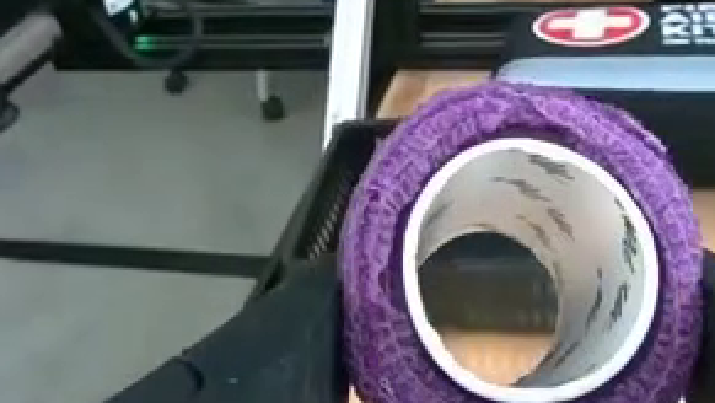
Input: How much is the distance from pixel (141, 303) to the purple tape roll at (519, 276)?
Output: 145.2 cm
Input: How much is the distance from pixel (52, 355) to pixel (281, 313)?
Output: 163.9 cm
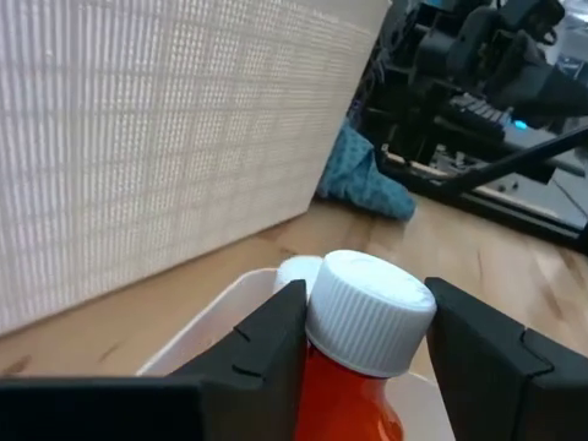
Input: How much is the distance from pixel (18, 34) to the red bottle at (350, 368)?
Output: 16.5 cm
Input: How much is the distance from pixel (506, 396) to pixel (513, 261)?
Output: 46.0 cm
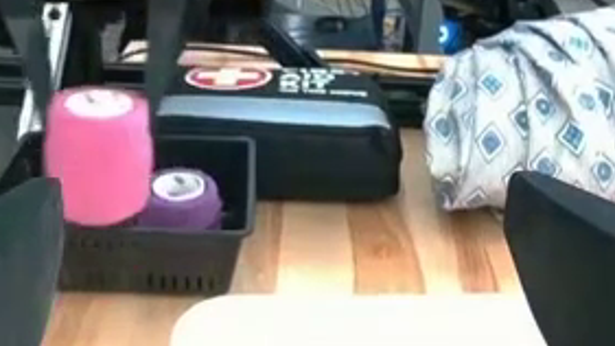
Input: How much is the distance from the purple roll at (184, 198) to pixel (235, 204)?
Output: 5.2 cm
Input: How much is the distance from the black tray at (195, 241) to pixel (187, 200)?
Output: 2.9 cm
